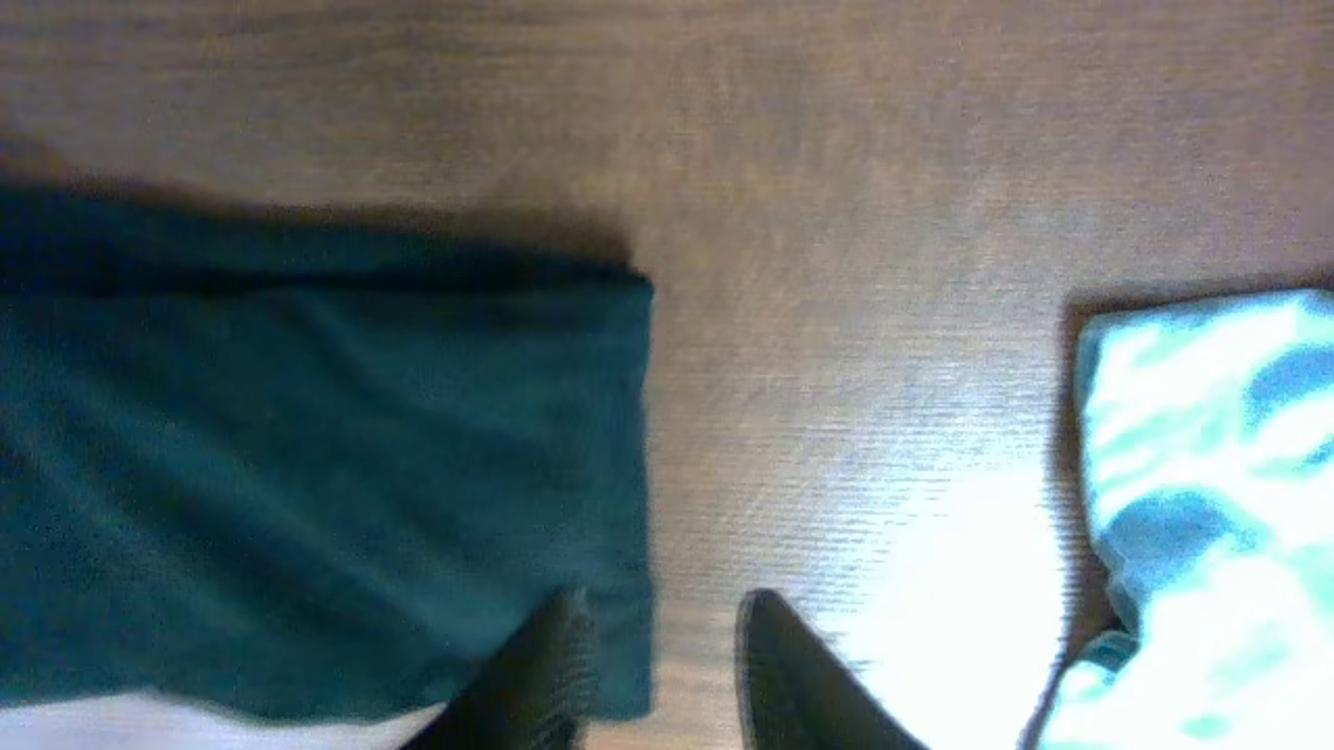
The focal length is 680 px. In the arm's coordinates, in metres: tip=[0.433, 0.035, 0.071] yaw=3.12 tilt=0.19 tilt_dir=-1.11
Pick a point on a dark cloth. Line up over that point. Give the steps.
Dark cloth: pixel (322, 417)
Spot straight below the gripper: (688, 434)
Error right in the image ≈ -0.084 m
Error up in the image ≈ 0.007 m
Image right, in the arm's axes = (cos(yaw), sin(yaw)) = (cos(3.12), sin(3.12)) = (-1.000, 0.022)
Image up, in the arm's axes = (-sin(yaw), cos(yaw)) = (-0.022, -1.000)
Move = error right · image right + error up · image up = -0.084 · (-1.000, 0.022) + 0.007 · (-0.022, -1.000) = (0.084, -0.009) m
New position = tip + move = (0.433, 0.035) + (0.084, -0.009) = (0.517, 0.026) m
Length of the move = √(0.084² + (-0.009)²) = 0.084 m
Already lined up (within 0.02 m)? 0.084 ≥ 0.02, so no
